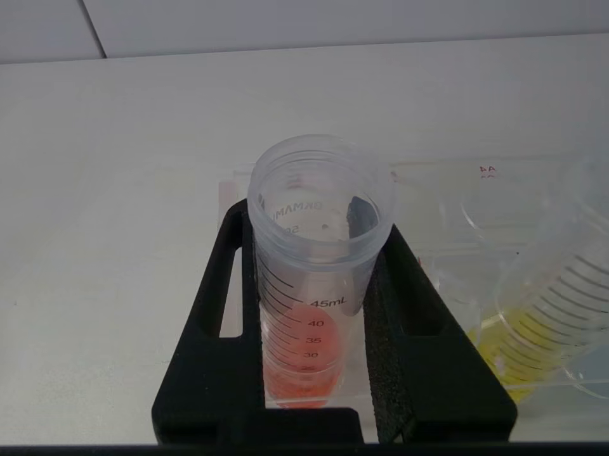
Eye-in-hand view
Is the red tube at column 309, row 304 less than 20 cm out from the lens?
Yes.

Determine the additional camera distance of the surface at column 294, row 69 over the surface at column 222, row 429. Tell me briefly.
Approximately 23.5 cm.

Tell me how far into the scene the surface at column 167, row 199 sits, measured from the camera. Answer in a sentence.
It's 23.6 cm away.

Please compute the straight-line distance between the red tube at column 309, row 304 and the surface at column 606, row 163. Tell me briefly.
Looks like 23.9 cm.

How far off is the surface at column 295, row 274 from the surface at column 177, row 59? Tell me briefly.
About 26.1 cm apart.

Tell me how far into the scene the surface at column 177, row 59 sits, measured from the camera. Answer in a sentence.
I'd estimate 29.9 cm.

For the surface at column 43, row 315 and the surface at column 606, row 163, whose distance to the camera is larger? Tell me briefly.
The surface at column 606, row 163, by depth.

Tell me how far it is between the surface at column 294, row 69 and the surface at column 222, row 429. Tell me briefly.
Close to 27.7 cm.

